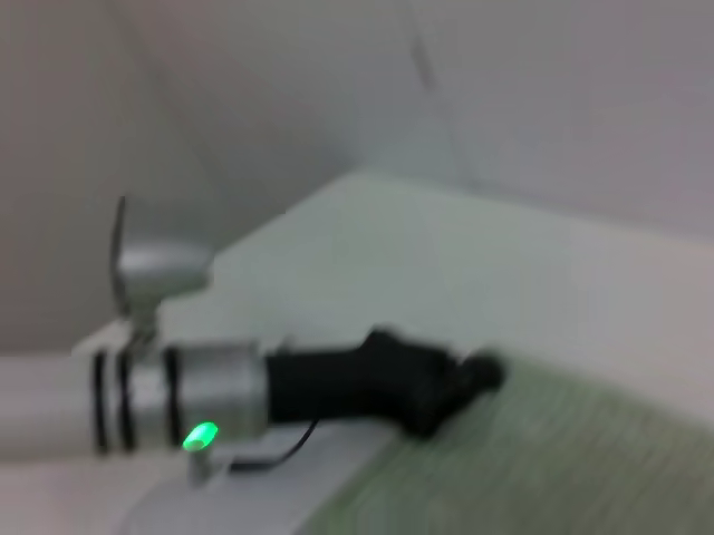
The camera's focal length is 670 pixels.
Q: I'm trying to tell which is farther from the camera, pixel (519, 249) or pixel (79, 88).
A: pixel (79, 88)
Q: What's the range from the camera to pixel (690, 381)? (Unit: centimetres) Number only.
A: 35.9
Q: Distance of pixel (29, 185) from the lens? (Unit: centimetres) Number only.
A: 82.2
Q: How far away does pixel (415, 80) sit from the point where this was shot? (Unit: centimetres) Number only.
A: 59.5
